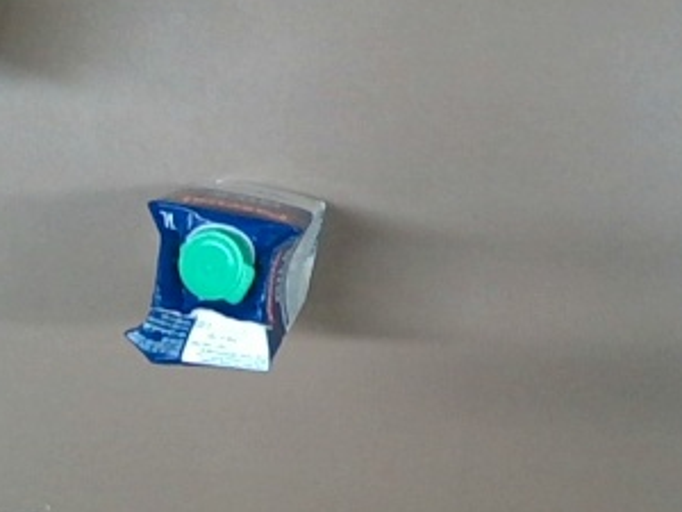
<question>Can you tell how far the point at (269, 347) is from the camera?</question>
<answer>39.3cm</answer>
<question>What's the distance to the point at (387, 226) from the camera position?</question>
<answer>58.5cm</answer>
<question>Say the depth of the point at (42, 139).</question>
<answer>58.2cm</answer>
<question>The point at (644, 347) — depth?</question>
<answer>59.1cm</answer>
